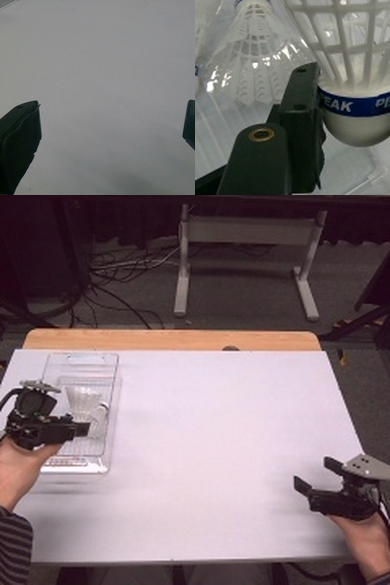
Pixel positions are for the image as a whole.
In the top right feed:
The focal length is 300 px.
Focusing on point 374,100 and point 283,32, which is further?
point 283,32

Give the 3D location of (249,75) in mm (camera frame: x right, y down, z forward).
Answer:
(-29, -15, 209)

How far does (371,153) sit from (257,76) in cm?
9.7

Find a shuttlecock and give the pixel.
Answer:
[359, 38]

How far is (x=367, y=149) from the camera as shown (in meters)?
0.207

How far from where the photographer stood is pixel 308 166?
0.278 ft

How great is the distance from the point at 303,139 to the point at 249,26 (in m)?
0.143

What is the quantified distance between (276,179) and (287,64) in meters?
0.156

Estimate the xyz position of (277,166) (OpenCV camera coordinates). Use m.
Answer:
(-0.003, 0.015, 0.067)

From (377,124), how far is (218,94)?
143mm

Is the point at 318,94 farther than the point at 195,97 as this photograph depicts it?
No

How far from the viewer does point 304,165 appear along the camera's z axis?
0.085 m

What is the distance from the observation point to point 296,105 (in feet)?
0.277

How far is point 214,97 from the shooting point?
0.212m

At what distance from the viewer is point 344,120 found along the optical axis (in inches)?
3.66

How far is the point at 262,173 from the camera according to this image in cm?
6.5

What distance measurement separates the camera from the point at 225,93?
208 mm
